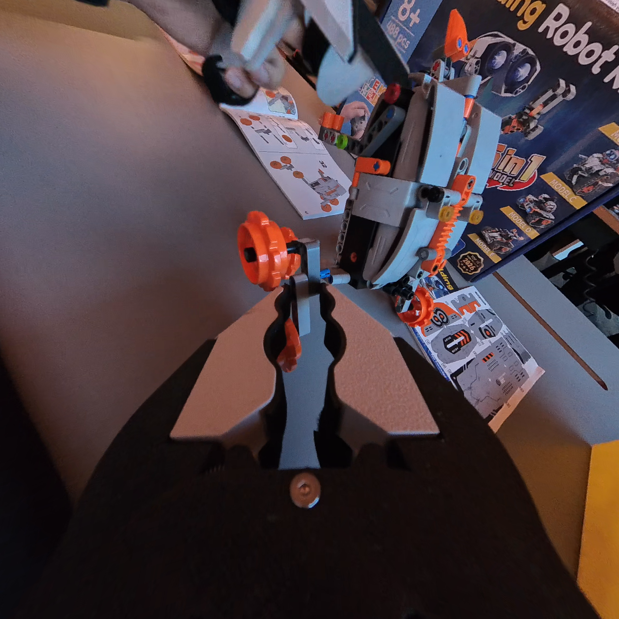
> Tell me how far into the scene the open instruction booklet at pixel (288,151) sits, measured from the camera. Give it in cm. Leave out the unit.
32
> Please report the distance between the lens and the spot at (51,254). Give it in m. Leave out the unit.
0.15
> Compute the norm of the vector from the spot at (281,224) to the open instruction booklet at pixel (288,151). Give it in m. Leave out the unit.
0.13
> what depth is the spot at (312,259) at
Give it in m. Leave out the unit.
0.14
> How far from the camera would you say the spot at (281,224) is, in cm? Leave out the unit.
26
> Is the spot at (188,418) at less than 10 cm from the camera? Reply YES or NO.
YES.
